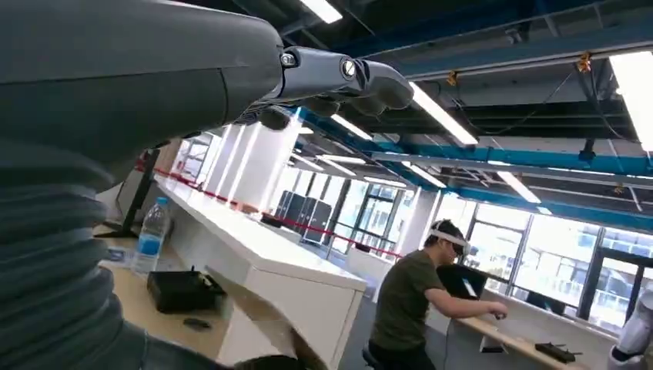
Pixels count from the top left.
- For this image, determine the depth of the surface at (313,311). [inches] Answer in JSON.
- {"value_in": 17.9}
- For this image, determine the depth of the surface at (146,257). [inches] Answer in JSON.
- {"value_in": 35.8}
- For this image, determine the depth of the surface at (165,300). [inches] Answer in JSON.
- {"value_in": 28.9}
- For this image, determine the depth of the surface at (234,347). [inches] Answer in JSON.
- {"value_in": 15.8}
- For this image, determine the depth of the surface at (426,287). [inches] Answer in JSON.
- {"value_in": 62.7}
